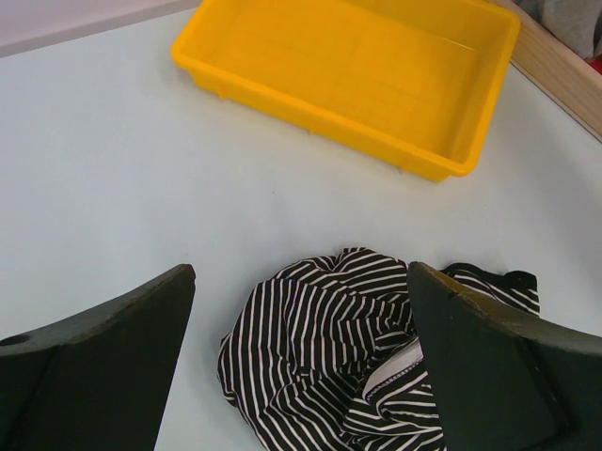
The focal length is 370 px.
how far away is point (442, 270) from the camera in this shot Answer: ~0.419 m
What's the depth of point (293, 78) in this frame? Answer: ~0.490 m
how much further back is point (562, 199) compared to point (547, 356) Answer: ~0.390 m
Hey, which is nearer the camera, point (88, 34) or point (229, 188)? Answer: point (229, 188)
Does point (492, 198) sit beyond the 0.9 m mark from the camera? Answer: nope
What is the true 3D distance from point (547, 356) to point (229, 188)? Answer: ~0.406 m
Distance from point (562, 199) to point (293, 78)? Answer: ~0.375 m
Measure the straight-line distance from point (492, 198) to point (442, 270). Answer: ~0.117 m
